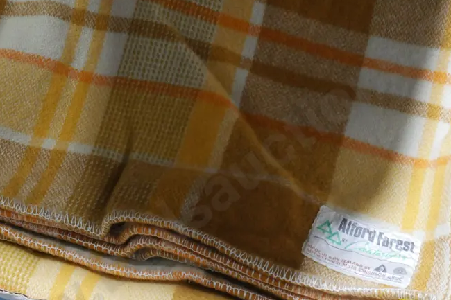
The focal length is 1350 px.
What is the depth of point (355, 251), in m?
0.956
